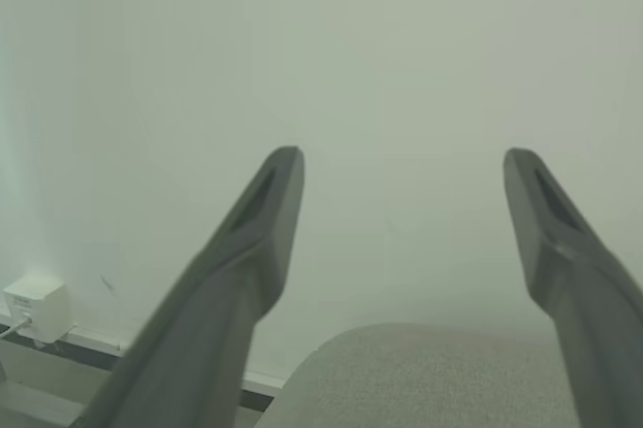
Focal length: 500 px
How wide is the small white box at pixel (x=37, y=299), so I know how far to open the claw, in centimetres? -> Around 9.8 centimetres.
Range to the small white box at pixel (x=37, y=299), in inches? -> Around 30.5 inches.
